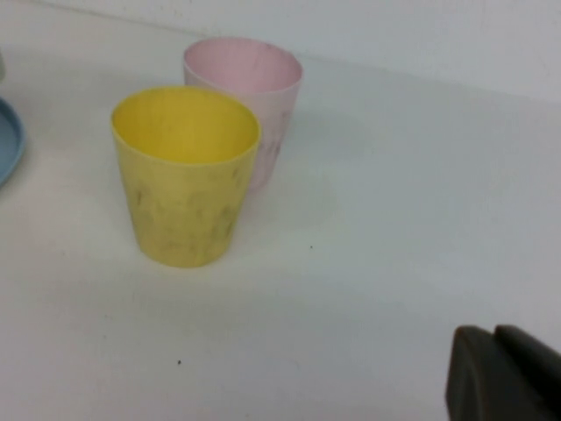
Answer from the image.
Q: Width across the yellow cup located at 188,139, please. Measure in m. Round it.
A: 0.07 m
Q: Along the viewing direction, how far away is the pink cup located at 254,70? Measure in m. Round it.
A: 0.37 m
